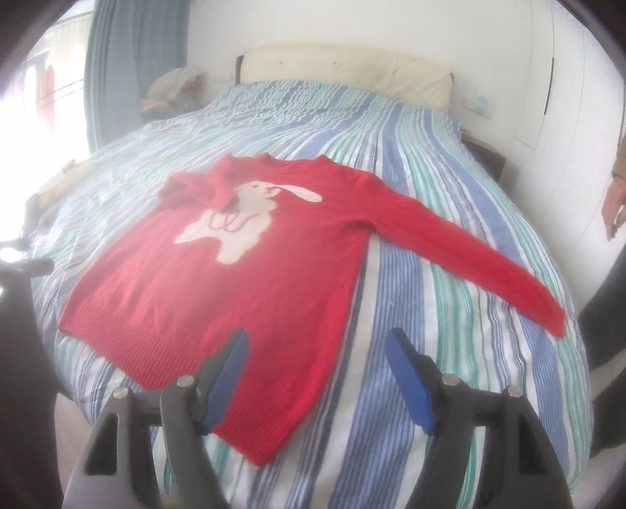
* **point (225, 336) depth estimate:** 19 centimetres
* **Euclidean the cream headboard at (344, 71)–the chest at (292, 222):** 163 centimetres
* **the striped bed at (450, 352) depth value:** 20 centimetres
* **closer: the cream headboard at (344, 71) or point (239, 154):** Point (239, 154)
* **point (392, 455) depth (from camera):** 14 centimetres
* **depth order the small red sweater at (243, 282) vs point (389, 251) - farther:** Point (389, 251)
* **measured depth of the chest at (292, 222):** 32 centimetres
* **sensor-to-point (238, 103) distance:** 131 centimetres
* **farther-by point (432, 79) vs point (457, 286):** 85 centimetres
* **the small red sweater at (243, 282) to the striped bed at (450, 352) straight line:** 22 centimetres
